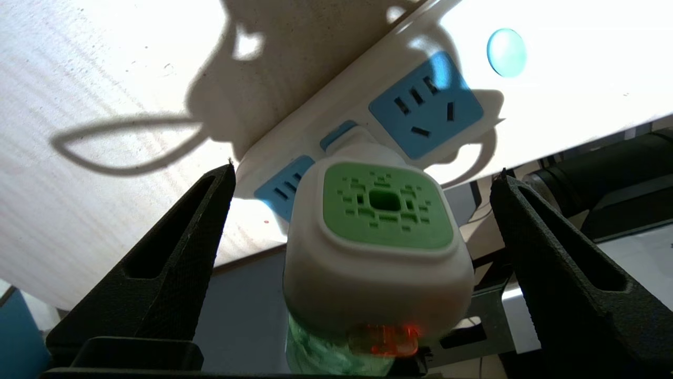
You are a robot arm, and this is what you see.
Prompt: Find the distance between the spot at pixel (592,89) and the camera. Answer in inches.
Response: 6 inches

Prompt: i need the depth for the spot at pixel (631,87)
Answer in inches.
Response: 6 inches

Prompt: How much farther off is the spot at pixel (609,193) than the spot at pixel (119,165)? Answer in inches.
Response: 8 inches

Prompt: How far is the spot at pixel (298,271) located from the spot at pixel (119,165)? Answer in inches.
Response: 6 inches

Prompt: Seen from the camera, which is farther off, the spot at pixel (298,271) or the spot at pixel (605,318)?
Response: the spot at pixel (298,271)

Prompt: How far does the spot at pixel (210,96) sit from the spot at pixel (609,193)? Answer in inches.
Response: 17 inches

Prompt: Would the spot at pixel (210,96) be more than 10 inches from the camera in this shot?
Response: no

